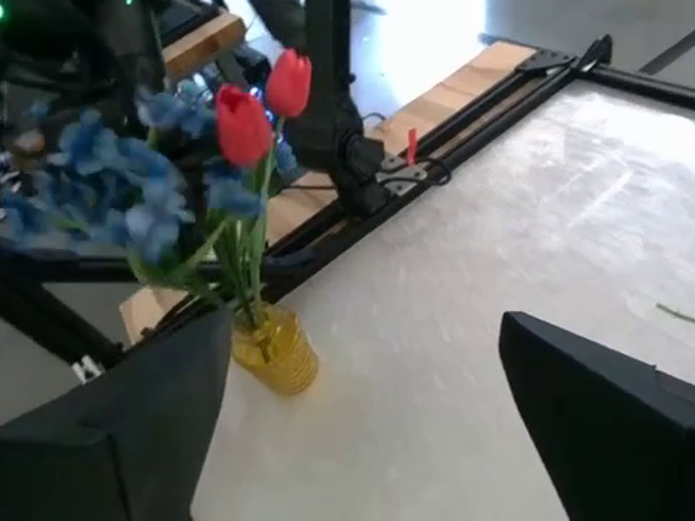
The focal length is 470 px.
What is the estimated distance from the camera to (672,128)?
57.2cm

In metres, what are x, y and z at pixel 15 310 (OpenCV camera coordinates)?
(-0.304, 0.046, 0.417)

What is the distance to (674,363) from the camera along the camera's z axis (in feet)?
1.324

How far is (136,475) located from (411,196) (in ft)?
1.924

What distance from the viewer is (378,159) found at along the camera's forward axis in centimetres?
56.5

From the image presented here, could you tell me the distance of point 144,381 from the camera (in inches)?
2.72

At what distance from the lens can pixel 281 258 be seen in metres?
0.588

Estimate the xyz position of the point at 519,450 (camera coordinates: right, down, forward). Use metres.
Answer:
(0.144, 0.160, 0.398)

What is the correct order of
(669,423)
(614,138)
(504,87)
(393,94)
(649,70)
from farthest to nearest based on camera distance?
(393,94) > (649,70) > (504,87) > (614,138) > (669,423)

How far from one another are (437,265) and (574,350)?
0.471 metres

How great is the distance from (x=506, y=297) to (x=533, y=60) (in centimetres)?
42.4

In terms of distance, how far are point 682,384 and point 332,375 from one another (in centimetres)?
44.6

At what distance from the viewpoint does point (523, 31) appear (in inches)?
96.04

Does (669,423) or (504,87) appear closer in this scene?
(669,423)

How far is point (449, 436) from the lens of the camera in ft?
1.389

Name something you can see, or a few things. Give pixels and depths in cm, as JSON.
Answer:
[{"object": "small ribbed yellow vase", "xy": [271, 352], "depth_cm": 43.1}]

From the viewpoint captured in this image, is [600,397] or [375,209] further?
[375,209]

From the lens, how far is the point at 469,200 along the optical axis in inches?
23.68
